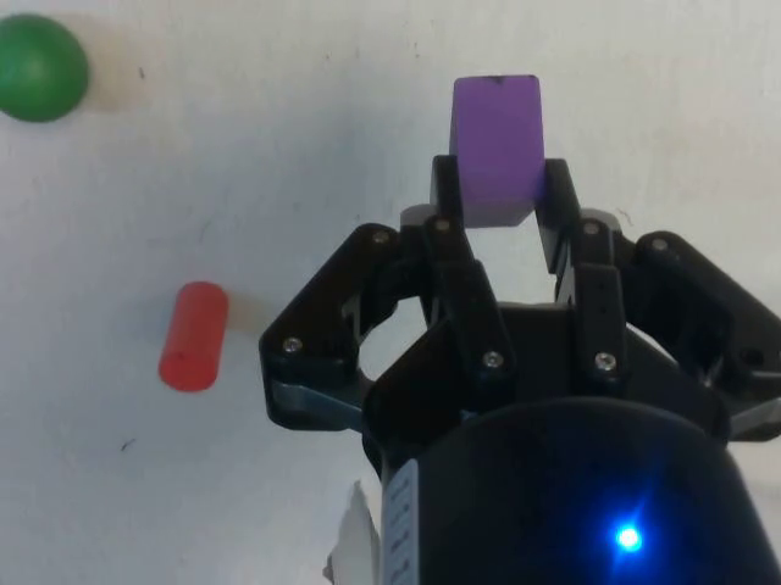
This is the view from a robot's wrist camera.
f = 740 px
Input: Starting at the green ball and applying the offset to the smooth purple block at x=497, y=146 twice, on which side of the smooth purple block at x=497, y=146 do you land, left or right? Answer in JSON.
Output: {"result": "right"}
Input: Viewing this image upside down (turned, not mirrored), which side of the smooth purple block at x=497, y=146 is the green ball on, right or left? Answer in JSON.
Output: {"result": "right"}
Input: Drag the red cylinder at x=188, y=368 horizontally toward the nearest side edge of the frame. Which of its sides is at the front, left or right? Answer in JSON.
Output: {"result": "left"}
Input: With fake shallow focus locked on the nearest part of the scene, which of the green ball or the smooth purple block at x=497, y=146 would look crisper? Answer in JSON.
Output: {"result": "the smooth purple block"}
